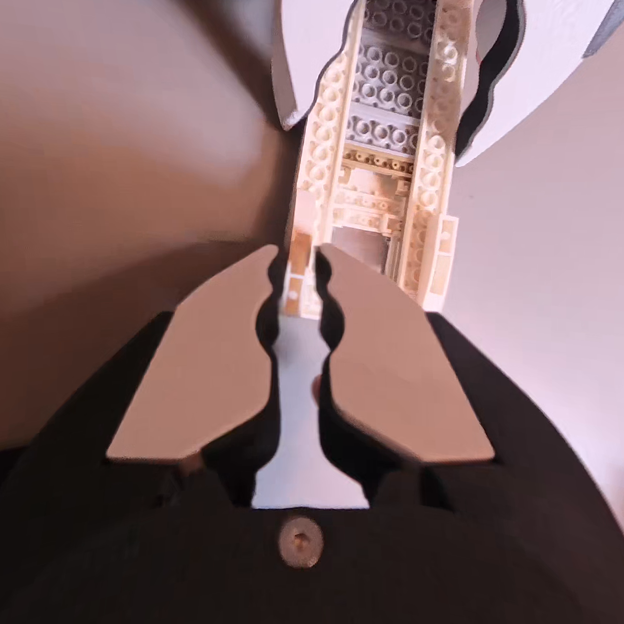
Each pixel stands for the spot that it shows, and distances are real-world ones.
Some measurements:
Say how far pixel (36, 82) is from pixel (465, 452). 0.182 m
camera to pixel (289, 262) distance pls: 0.136 m
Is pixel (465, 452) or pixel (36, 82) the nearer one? pixel (465, 452)
